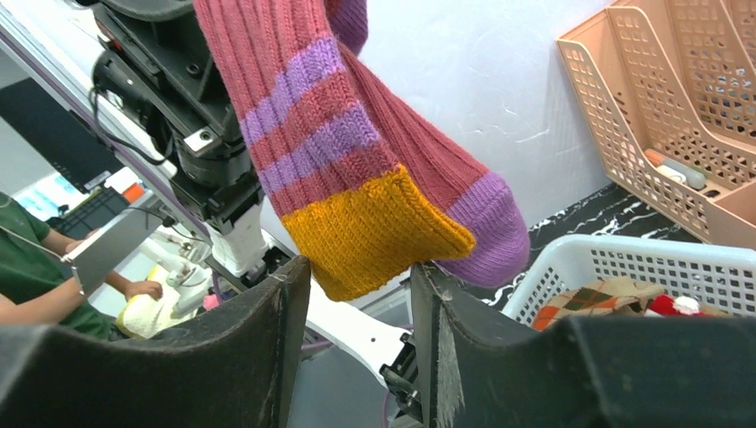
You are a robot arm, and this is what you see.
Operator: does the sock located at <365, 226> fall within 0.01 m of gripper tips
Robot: no
